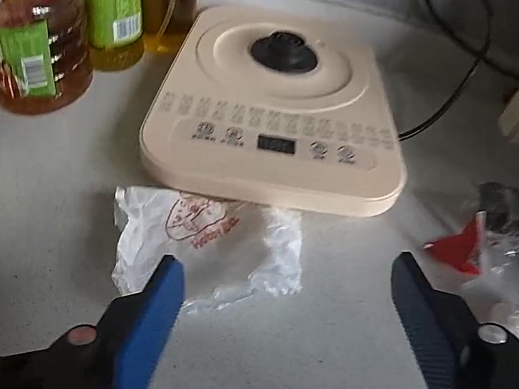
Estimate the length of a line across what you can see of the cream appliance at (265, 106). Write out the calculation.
Physical size ≈ 16.8 cm
Endpoints: (159, 91), (394, 126)
Size in pixels = √((394 − 159)² + (126 − 91)²) = 238 px
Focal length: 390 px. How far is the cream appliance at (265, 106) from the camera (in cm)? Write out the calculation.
Depth = focal length × physical size ÷ size in pixels = 390 × 16.8 ÷ 238 = 27.5 cm
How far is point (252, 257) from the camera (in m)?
0.183
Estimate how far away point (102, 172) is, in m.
0.227
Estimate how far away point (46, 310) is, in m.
0.160
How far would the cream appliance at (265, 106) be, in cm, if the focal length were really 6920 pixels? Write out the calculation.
Depth = focal length × physical size ÷ size in pixels = 6920 × 16.8 ÷ 238 = 488.5 cm
